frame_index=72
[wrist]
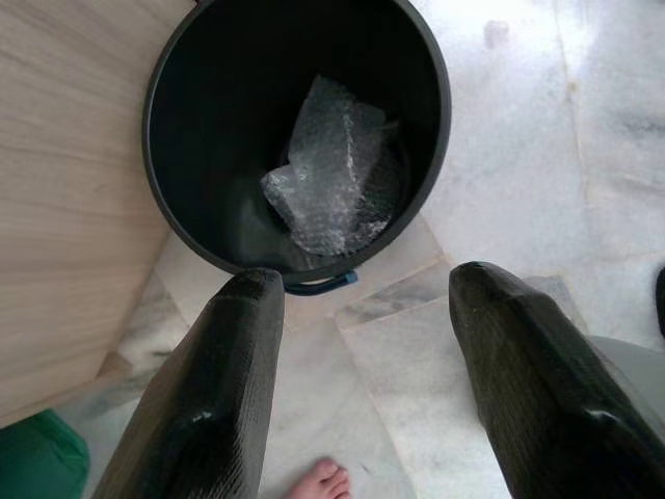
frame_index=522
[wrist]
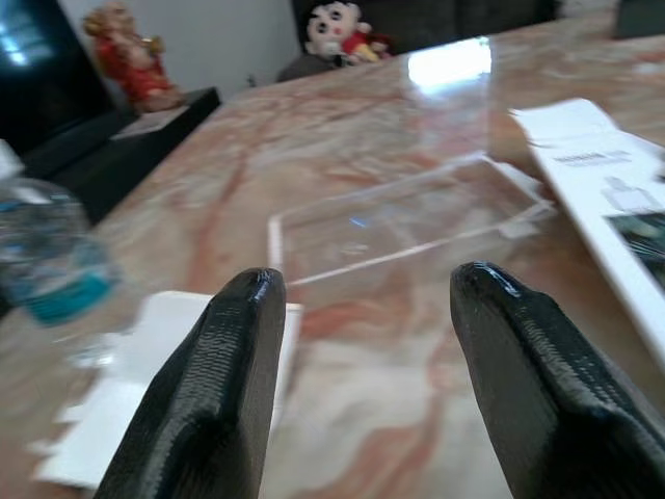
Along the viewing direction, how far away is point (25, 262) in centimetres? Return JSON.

{"estimate_cm": 21.8}

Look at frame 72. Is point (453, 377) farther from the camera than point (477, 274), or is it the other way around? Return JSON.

{"estimate": "point (453, 377)"}

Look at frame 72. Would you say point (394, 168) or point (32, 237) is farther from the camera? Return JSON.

{"estimate": "point (394, 168)"}

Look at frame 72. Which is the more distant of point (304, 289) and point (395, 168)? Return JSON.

{"estimate": "point (395, 168)"}

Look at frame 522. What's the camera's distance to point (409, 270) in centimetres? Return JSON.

{"estimate_cm": 27.0}

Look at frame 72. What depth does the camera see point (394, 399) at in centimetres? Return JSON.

{"estimate_cm": 63.8}

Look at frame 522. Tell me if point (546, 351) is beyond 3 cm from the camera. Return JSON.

{"estimate": true}

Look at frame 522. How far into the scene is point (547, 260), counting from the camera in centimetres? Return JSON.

{"estimate_cm": 25.0}

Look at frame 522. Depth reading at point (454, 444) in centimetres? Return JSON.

{"estimate_cm": 17.4}

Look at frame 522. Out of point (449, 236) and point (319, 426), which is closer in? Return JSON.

{"estimate": "point (319, 426)"}

